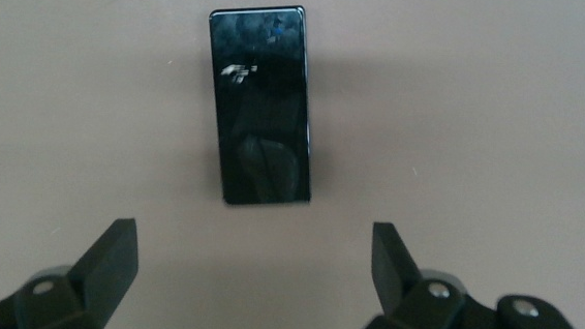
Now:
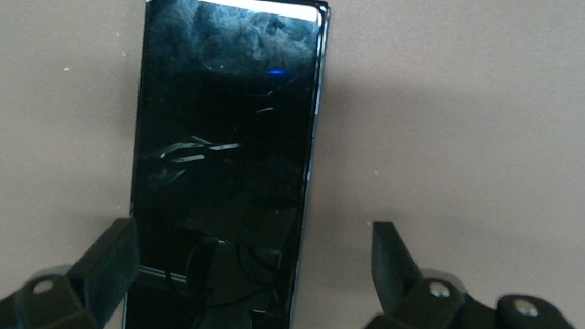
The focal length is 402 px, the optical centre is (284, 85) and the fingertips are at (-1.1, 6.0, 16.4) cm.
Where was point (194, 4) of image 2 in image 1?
[235, 17]
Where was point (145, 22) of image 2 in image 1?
[210, 30]
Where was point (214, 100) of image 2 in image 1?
[252, 65]
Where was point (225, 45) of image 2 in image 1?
[254, 36]
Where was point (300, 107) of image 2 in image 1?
[297, 62]
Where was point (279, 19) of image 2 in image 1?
[279, 18]
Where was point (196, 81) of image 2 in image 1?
[242, 57]
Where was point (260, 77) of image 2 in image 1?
[274, 50]
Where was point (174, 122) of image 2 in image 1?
[234, 80]
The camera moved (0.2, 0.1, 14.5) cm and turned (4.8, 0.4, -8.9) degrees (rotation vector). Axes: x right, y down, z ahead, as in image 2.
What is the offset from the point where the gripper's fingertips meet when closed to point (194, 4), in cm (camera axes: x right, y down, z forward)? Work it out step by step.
Same point in image 1: (235, 17)
Lens distortion: small
Corrected for the turn = (235, 17) rotated by (-4.8, -0.4, 8.9) degrees = (241, 44)
Disparity in x = 241 - 194 = 47 px
Pixels from centre = 241 - 284 = -43 px
Depth = (focal length * move right - pixels from centre * move ahead) / disparity = (402 * 0.2 - (-43) * 14.5) / 47 = (80.4 - (-623.5)) / 47 = 703.9 / 47 = 15.0 cm
Right of the camera = (x - centre x) * depth / focal length = (194 - 284) * 15.0 / 402 = -3.4 cm
Down from the camera = (y - centre y) * depth / focal length = (4 - 85) * 15.0 / 402 = -3.0 cm
Offset = (right, down, depth) - fingertips = (-3.4, -3.0, 15.0) - (-1.1, 6.0, 16.4) = (-2.3, -9.0, -1.4) cm
Would closing now pinch that exact spot? no
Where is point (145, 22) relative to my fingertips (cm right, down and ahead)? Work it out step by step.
Same point in image 1: (210, 30)
Lens distortion: small
Corrected for the turn = (210, 30) rotated by (-4.8, -0.4, 8.9) degrees = (215, 53)
Disparity in x = 215 - 145 = 70 px
Pixels from centre = 215 - 284 = -69 px
Depth = (focal length * move right - pixels from centre * move ahead) / disparity = (402 * 0.2 - (-69) * 14.5) / 70 = (80.4 - (-1000.5)) / 70 = 1080.9 / 70 = 15.4 cm
Right of the camera = (x - centre x) * depth / focal length = (145 - 284) * 15.4 / 402 = -5.3 cm
Down from the camera = (y - centre y) * depth / focal length = (22 - 85) * 15.4 / 402 = -2.4 cm
Offset = (right, down, depth) - fingertips = (-5.3, -2.4, 15.4) - (-1.1, 6.0, 16.4) = (-4.2, -8.4, -1.0) cm
Would closing now pinch that exact spot? no
